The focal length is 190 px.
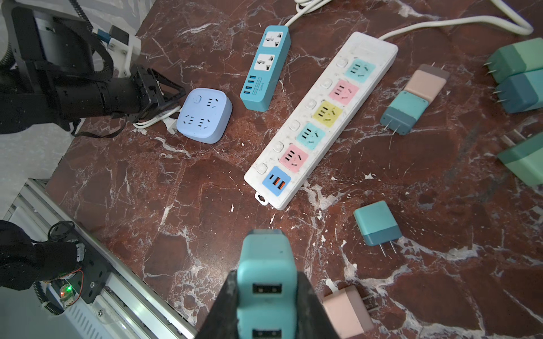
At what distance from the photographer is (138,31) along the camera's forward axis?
0.567 m

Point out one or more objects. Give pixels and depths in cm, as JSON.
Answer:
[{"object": "light-blue square socket", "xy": [204, 116], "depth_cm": 36.9}, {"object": "teal plug", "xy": [266, 252], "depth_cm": 8.6}, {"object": "white power strip", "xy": [317, 117], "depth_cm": 30.3}]

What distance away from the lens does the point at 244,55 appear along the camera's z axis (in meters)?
0.423

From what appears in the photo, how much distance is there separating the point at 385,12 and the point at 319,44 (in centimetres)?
12.3

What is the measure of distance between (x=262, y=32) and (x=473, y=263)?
508mm

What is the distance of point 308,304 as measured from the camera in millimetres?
67

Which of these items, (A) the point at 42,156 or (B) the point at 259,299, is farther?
(A) the point at 42,156

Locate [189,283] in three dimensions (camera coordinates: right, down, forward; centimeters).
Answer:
(-12.6, 17.8, 32.4)

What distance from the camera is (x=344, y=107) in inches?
11.63

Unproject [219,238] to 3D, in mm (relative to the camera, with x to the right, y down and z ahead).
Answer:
(-76, 108, 330)

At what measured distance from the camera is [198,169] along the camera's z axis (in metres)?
0.379

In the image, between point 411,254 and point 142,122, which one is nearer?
point 411,254

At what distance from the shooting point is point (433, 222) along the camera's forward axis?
252 millimetres

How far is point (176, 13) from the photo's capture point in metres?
0.539

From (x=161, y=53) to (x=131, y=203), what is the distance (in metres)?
0.371

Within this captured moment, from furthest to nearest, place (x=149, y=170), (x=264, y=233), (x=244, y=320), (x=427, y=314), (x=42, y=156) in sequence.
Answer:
(x=42, y=156), (x=149, y=170), (x=427, y=314), (x=264, y=233), (x=244, y=320)

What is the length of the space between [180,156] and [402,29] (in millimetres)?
458

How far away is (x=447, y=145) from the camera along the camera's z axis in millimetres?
270
